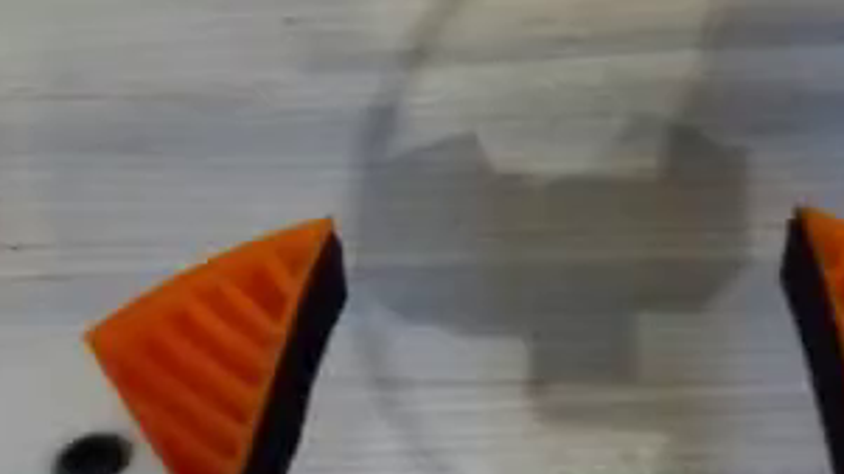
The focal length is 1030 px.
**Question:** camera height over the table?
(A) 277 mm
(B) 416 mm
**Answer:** (A)

